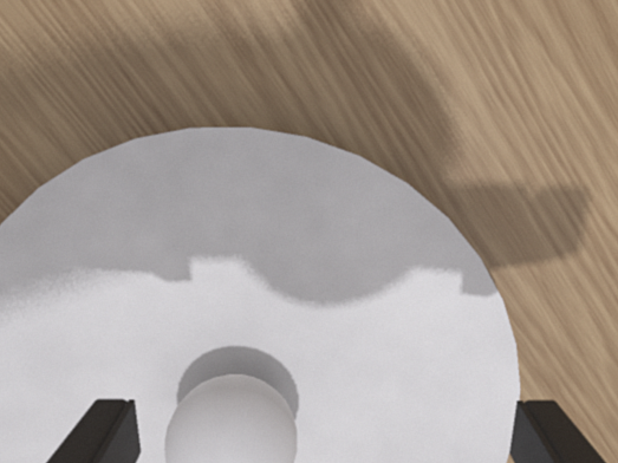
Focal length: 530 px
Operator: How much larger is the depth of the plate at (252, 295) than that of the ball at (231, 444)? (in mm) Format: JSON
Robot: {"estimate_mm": 40}
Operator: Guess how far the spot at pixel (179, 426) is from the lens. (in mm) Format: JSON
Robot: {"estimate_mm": 212}
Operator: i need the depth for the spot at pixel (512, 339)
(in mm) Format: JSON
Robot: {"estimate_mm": 231}
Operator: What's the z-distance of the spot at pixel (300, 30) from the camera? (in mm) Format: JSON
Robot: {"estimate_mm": 218}
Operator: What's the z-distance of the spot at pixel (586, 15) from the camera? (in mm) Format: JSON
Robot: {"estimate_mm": 216}
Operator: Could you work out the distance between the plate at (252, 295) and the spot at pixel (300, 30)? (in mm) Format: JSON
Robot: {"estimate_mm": 116}
